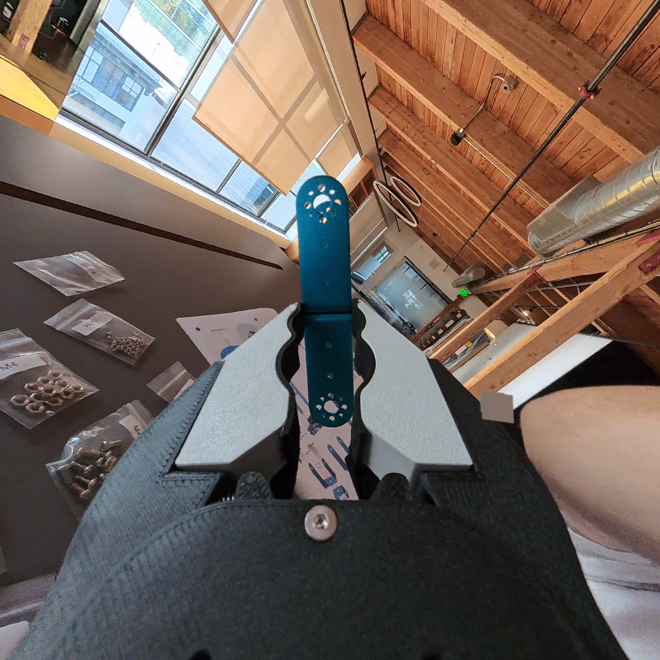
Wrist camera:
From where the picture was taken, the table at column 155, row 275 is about 0.31 metres away.
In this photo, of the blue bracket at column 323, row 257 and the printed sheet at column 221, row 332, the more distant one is the printed sheet.
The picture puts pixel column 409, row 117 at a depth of 4.55 metres.
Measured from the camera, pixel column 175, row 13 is 2.55 metres away.
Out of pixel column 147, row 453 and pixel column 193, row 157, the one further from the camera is pixel column 193, row 157.
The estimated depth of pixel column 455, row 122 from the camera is 3.32 metres.
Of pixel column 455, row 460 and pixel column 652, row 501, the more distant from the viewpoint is pixel column 652, row 501.
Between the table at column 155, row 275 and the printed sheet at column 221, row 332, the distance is 0.10 metres.
